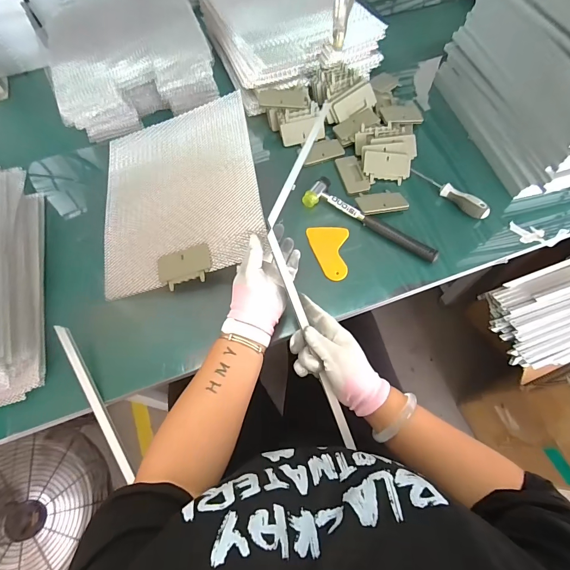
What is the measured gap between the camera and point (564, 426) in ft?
2.411

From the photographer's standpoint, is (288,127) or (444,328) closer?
(288,127)

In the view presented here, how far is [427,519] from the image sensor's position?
258 millimetres

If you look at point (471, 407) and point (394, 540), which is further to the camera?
point (471, 407)

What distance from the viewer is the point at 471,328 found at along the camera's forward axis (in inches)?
48.75

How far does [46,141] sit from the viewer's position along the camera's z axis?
2.904ft

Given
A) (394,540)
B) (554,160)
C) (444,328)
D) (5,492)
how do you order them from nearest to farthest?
1. (394,540)
2. (554,160)
3. (5,492)
4. (444,328)

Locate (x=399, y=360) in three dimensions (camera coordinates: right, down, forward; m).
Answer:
(0.419, 0.276, 1.248)

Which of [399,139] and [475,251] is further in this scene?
[475,251]

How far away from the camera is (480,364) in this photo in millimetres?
1216

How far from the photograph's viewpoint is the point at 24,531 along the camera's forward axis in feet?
2.566

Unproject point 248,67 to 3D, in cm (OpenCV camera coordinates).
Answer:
(-7.0, -41.8, 64.9)

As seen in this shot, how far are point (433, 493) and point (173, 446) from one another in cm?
26.2

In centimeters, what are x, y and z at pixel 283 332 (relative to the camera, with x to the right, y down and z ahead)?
(-0.3, 7.7, 55.4)

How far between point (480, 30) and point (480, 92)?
97 mm

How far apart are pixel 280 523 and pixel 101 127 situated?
0.744 meters

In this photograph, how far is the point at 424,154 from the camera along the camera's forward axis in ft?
2.709

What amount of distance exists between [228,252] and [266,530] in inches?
13.77

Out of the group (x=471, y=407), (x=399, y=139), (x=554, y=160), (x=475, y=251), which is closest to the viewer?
(x=554, y=160)

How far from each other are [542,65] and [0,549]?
53.60 inches

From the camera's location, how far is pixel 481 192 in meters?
0.682

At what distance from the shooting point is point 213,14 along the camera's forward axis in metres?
0.736

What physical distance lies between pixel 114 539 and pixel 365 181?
0.602m
